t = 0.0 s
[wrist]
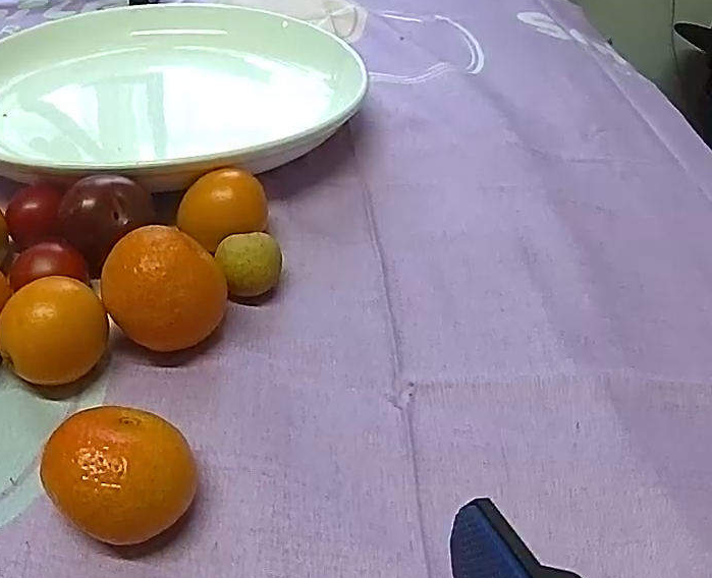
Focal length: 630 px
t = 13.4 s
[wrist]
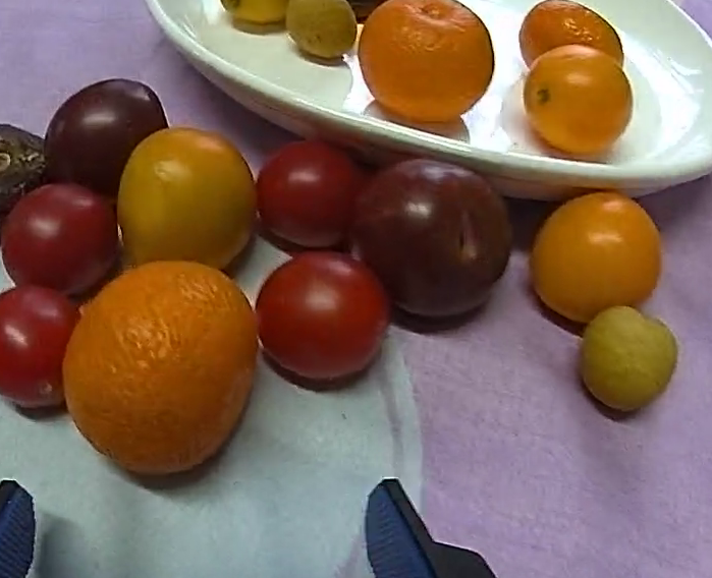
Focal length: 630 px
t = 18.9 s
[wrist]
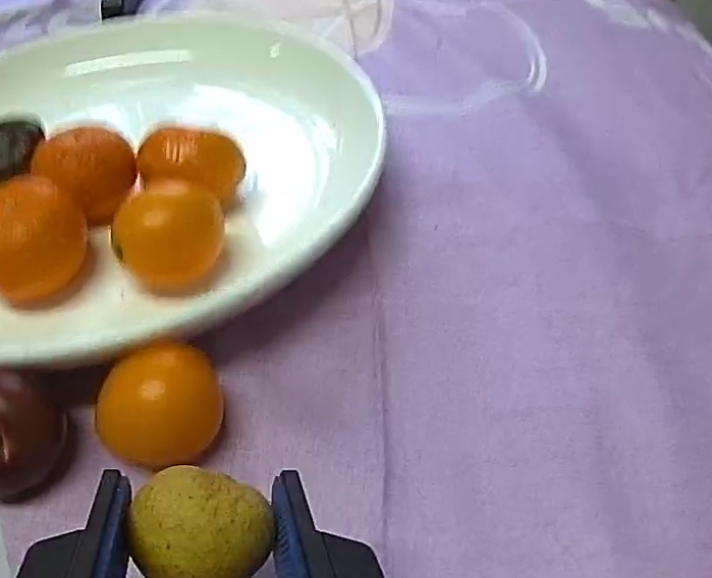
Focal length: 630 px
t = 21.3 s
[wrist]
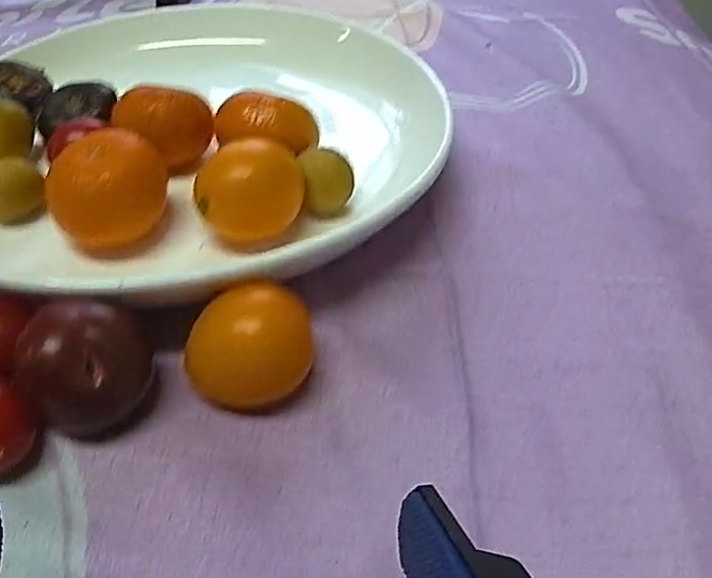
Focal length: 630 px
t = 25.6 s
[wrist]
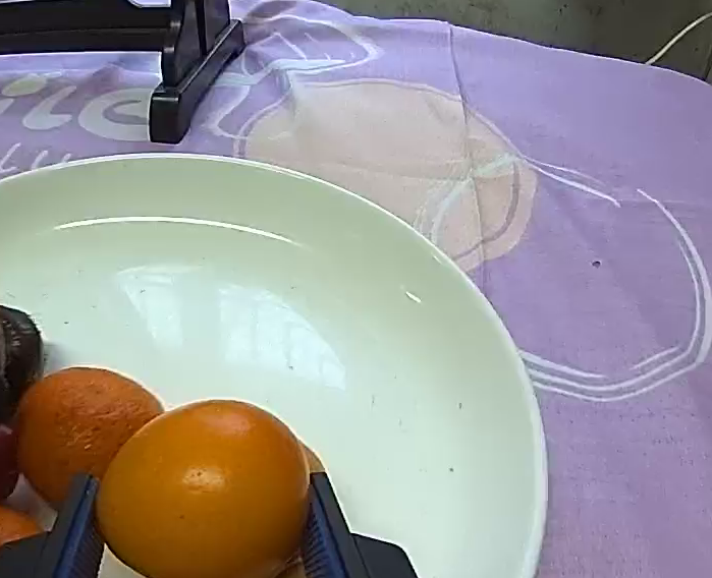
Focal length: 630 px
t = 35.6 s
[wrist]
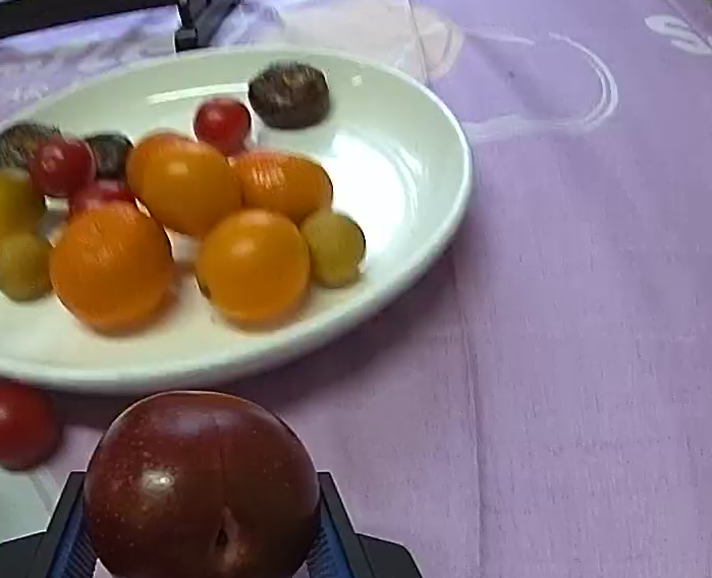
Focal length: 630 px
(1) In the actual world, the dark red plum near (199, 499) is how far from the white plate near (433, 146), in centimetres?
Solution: 22.0
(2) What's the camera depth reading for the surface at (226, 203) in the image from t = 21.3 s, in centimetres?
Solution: 21.0
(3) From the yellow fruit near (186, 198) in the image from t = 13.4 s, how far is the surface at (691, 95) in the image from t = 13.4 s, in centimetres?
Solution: 22.3
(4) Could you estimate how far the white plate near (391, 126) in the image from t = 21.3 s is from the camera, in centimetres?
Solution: 29.0
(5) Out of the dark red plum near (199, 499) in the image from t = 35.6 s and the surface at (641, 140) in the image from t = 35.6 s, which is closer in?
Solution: dark red plum near (199, 499) in the image from t = 35.6 s
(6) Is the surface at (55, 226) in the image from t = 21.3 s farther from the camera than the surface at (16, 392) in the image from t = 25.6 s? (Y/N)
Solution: Y.
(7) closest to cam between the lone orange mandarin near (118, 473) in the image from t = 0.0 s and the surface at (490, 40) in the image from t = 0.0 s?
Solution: lone orange mandarin near (118, 473) in the image from t = 0.0 s
